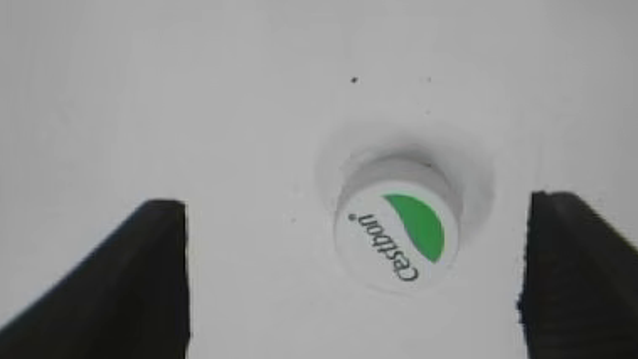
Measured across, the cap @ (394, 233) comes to 1.2 inches.
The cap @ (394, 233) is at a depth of 8.0 inches.
